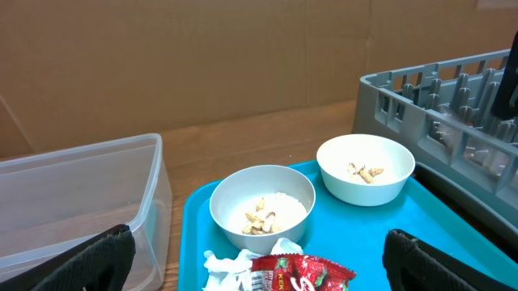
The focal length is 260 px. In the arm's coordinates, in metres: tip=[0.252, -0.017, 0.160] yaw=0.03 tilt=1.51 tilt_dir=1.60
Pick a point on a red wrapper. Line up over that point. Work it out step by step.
Red wrapper: pixel (283, 272)
Spot straight below the gripper: below the image
Error right in the image ≈ 0.009 m
Error up in the image ≈ 0.057 m
Image right, in the arm's axes = (cos(yaw), sin(yaw)) = (cos(0.03), sin(0.03)) = (1.000, 0.030)
Image up, in the arm's axes = (-sin(yaw), cos(yaw)) = (-0.030, 1.000)
Move = error right × image right + error up × image up = 0.009 × (1.000, 0.030) + 0.057 × (-0.030, 1.000) = (0.007, 0.057) m
Target = tip + move = (0.252, -0.017) + (0.007, 0.057) = (0.259, 0.040) m
Distance to move = √(0.007² + 0.057²) = 0.057 m
Lined up already (within 0.02 m)? 0.057 ≥ 0.02, so no
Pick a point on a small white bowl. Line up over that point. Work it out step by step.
Small white bowl: pixel (373, 150)
Spot straight below the gripper: below the image
Error right in the image ≈ 0.156 m
Error up in the image ≈ 0.268 m
Image right, in the arm's axes = (cos(yaw), sin(yaw)) = (cos(0.03), sin(0.03)) = (1.000, 0.030)
Image up, in the arm's axes = (-sin(yaw), cos(yaw)) = (-0.030, 1.000)
Move = error right × image right + error up × image up = 0.156 × (1.000, 0.030) + 0.268 × (-0.030, 1.000) = (0.148, 0.273) m
Target = tip + move = (0.252, -0.017) + (0.148, 0.273) = (0.400, 0.256) m
Distance to move = √(0.148² + 0.273²) = 0.311 m
Lined up already (within 0.02 m)? 0.311 ≥ 0.02, so no
